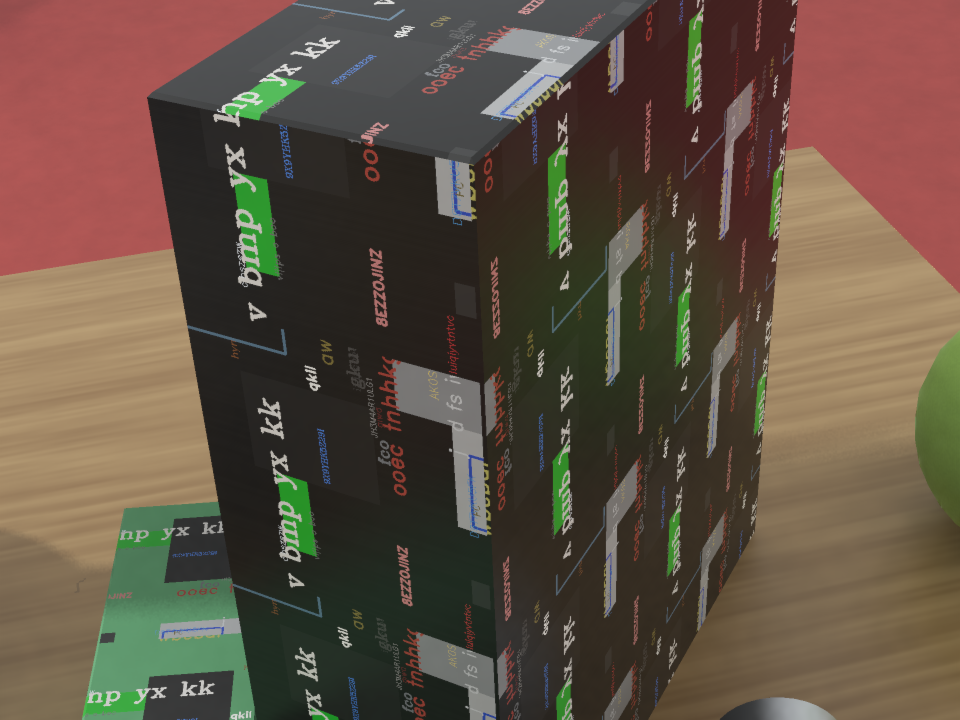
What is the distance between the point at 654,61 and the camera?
0.958ft

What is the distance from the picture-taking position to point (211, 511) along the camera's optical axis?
41.0 centimetres

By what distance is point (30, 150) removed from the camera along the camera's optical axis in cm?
229.9

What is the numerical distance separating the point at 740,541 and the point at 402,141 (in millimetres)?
246

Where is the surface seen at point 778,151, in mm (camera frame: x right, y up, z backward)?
(75, 53, -386)

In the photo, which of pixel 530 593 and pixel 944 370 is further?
pixel 944 370

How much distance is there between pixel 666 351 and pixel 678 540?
2.65 inches

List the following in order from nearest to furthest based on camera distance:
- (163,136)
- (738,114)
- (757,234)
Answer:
(163,136) → (738,114) → (757,234)

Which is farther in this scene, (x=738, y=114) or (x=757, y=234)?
(x=757, y=234)

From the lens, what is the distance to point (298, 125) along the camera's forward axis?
246mm

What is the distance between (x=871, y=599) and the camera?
439mm

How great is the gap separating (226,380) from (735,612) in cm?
20.4

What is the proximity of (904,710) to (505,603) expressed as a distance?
0.538 ft

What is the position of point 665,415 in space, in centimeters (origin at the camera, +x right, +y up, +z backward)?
(4.3, -1.3, -35.3)

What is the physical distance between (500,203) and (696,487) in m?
0.167

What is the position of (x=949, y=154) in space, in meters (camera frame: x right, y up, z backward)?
(0.665, 0.291, -2.172)

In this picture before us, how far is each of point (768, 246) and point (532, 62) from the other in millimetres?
154

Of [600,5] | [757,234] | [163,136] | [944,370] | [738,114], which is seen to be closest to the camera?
[163,136]

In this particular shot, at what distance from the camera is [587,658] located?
34.4 cm

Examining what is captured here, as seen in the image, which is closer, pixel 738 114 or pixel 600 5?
pixel 600 5

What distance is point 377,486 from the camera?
0.283 metres

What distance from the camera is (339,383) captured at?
0.273 meters

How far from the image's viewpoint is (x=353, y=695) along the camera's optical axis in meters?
0.322
